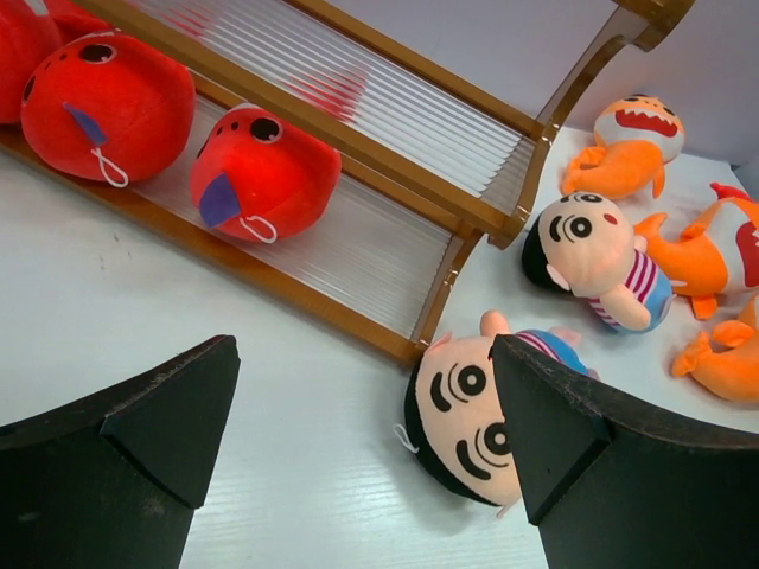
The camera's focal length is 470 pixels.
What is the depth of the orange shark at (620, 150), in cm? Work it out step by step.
True size ≈ 10.3 cm
Edge pixels: (595, 139), (664, 171)
Apparent size = √((664 − 595)² + (171 − 139)²) = 76 px
Distance = focal length × true size / apparent size = 470 × 10.3 / 76 = 63.7 cm
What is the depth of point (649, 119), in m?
0.62
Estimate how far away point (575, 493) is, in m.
0.09
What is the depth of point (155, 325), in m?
0.35
